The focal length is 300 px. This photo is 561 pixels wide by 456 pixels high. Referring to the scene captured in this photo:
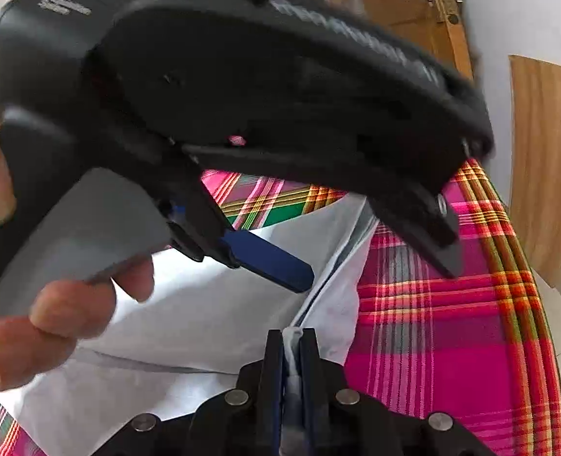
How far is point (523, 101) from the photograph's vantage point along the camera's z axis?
61.4 centimetres

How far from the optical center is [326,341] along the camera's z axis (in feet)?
0.461

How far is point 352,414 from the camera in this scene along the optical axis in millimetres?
68

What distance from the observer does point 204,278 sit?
234mm

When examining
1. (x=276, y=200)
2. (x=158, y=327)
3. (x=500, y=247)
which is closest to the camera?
(x=500, y=247)

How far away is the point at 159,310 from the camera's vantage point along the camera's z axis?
0.737ft

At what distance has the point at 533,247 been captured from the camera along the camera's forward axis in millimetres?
798

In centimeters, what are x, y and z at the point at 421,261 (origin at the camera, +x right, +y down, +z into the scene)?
(8.8, 1.9, 17.2)

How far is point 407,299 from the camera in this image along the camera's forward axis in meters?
0.155

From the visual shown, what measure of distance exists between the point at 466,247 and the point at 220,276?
7.04 inches

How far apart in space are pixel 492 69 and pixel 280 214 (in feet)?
3.398

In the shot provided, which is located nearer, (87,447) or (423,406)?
(423,406)

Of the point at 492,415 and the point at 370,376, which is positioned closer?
the point at 492,415

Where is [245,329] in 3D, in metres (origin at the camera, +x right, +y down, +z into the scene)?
(-0.022, 0.062, 0.176)

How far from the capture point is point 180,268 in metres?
0.259

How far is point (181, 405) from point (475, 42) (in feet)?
4.097

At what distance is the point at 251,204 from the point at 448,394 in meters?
0.262

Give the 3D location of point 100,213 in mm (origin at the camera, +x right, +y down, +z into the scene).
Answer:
(-44, -4, 63)

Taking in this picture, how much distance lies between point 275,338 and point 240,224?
0.631 feet

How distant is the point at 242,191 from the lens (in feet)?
1.175

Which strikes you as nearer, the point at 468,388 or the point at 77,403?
the point at 468,388

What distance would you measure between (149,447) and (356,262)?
0.144 metres

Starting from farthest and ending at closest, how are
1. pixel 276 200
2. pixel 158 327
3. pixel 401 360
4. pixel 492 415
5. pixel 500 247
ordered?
pixel 276 200, pixel 158 327, pixel 500 247, pixel 401 360, pixel 492 415
